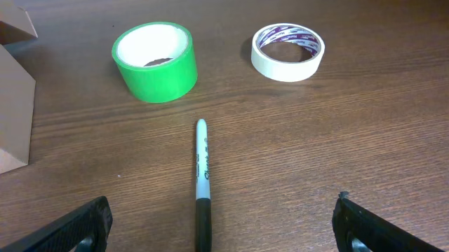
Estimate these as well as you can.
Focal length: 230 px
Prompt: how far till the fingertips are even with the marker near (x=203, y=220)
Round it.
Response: Around 6 cm

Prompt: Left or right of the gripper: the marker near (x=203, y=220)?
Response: Left

